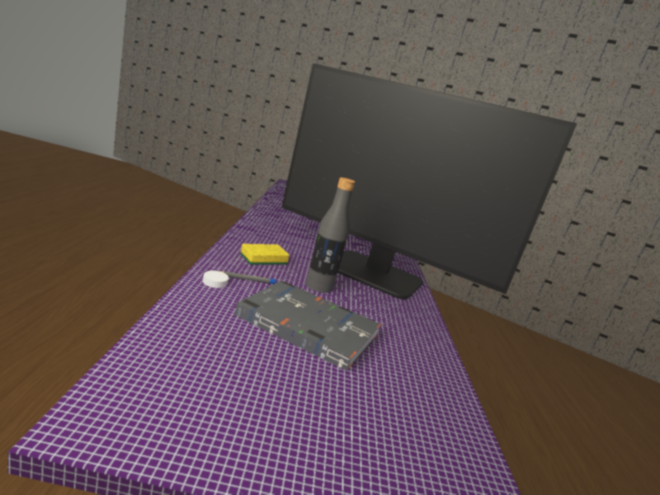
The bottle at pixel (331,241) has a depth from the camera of 838 millimeters.
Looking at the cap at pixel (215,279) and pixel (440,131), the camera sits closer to the cap at pixel (215,279).
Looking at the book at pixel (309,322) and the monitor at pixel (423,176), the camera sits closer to the book.
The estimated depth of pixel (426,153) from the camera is 935 millimeters.
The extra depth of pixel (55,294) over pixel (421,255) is 1315 millimeters.
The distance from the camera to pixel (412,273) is 1126 millimeters.
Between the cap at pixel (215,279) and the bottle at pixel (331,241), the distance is 229 millimeters.
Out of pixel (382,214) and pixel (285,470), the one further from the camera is pixel (382,214).
